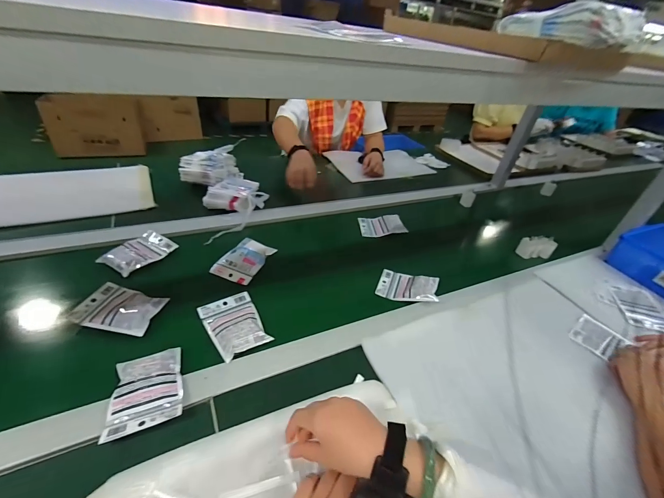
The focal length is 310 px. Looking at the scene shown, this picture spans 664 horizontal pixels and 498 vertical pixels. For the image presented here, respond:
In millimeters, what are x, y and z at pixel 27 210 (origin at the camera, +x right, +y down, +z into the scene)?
(-829, -105, 851)

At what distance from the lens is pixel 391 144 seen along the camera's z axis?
74.97 inches

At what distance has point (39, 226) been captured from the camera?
0.870m

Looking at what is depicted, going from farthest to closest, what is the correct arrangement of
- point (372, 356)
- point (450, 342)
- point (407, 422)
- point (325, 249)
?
1. point (325, 249)
2. point (450, 342)
3. point (372, 356)
4. point (407, 422)

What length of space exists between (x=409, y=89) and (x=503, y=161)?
87.2cm

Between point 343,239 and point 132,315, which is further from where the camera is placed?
point 343,239

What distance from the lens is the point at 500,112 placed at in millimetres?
1628

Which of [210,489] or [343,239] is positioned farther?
[343,239]

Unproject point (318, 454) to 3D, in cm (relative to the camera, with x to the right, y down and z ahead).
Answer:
(-1.4, 22.6, 34.5)

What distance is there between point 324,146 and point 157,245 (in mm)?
794

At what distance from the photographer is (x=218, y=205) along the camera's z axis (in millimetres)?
856

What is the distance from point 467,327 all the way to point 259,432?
0.435 meters

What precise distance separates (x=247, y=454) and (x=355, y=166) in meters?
1.031

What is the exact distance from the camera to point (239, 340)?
0.540 metres

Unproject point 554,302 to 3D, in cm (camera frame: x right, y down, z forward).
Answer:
(51.2, 12.2, 72.0)

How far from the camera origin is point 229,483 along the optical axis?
39.6 centimetres

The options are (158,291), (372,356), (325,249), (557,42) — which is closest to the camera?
(557,42)

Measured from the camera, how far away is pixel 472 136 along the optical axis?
1.761 metres

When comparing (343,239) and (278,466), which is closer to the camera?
(278,466)

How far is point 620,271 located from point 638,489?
23.47 inches

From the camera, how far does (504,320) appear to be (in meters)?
0.669

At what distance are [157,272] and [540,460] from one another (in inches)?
31.71

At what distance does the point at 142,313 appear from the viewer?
0.553 m
